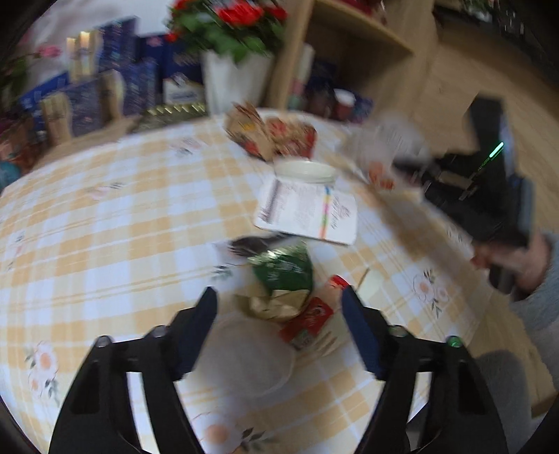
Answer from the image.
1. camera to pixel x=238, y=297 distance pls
169 millimetres
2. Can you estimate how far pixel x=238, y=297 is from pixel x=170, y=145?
294 millimetres
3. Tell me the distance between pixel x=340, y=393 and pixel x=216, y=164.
314 millimetres
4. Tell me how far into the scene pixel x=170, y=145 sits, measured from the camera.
316 millimetres
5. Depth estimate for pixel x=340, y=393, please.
131 millimetres
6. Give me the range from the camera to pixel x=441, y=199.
147 millimetres
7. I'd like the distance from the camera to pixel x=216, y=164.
296 millimetres
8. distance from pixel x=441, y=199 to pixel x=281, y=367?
193 millimetres
